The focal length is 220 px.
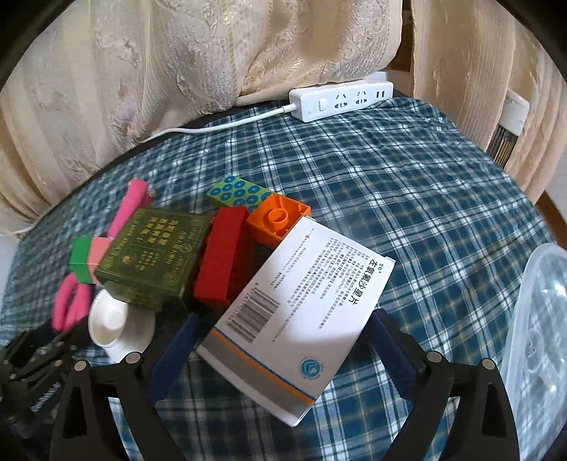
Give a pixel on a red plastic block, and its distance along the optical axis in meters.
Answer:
(220,262), 0.116 meters

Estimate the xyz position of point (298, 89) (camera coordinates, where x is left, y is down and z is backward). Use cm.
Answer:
(-1.8, -21.3, -23.3)

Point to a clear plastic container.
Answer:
(539,319)

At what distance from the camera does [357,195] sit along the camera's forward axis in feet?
0.56

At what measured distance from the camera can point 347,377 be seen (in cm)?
10.1

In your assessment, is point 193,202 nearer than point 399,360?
No

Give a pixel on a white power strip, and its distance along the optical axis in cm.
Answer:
(340, 99), 24.8 cm

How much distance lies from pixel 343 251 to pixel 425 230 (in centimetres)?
8.0

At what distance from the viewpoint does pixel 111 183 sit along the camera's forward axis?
26.7 cm

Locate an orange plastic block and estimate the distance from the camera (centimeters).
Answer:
(276,216), 14.2 centimeters

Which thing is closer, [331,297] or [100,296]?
[331,297]

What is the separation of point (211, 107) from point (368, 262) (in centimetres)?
33.2

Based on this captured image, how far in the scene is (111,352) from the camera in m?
0.11

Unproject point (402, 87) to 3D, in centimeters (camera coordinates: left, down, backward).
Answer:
(-24.5, -34.0, -31.5)

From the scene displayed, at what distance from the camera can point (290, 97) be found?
24.1 centimetres

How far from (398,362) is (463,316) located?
0.08m

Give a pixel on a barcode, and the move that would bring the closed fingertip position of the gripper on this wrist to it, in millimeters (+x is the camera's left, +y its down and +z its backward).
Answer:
[253,314], offset (16, -5, 28)

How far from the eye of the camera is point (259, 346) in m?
0.09

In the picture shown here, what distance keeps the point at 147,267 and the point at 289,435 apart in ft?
0.40

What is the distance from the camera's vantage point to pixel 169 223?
0.13 m

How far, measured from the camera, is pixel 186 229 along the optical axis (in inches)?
5.10

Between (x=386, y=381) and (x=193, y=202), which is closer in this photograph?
(x=386, y=381)

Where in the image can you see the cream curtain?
[142, 71]
